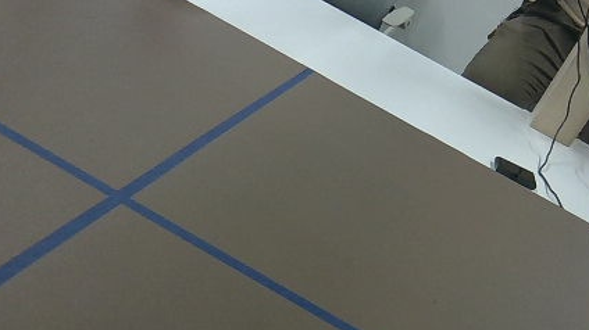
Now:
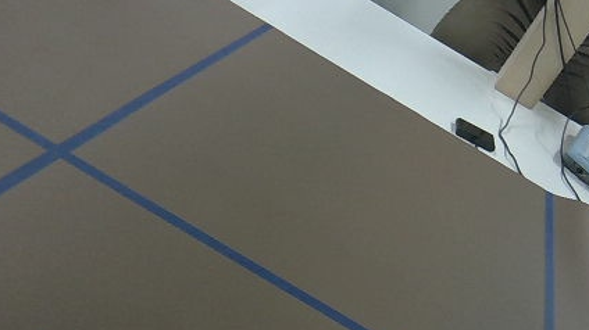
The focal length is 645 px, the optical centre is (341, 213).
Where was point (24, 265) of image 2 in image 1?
[101, 310]
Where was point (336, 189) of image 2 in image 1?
[393, 229]
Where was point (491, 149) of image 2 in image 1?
[532, 186]
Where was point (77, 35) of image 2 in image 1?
[135, 84]
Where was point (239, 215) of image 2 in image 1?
[302, 257]
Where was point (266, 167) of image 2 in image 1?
[323, 208]
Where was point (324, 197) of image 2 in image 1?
[382, 238]
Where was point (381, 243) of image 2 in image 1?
[442, 283]
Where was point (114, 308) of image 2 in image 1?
out of view
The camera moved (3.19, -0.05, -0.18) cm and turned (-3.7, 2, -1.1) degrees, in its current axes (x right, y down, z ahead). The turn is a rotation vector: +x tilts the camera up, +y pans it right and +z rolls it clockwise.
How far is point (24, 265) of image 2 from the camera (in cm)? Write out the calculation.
In image 1: (101, 310)
Lens distortion: small
Corrected for the turn = (101, 310) rotated by (3.7, -2, 1.1) degrees = (75, 264)
Shift in x = 75 - 24 = 51 px
Pixels from centre = 75 - 341 = -266 px
Depth = (focal length * move right - pixels from centre * move ahead) / shift = (645 * 3.19 - (-266) * (-0.18)) / 51 = (2057.55 - 47.88) / 51 = 2009.67 / 51 = 39.4 cm
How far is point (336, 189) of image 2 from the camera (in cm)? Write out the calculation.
In image 1: (393, 229)
Lens distortion: small
Corrected for the turn = (393, 229) rotated by (3.7, -2, 1.1) degrees = (370, 188)
Shift in x = 370 - 336 = 34 px
Pixels from centre = 370 - 341 = 29 px
Depth = (focal length * move right - pixels from centre * move ahead) / shift = (645 * 3.19 - 29 * (-0.18)) / 34 = (2057.55 - (-5.22)) / 34 = 2062.77 / 34 = 60.7 cm
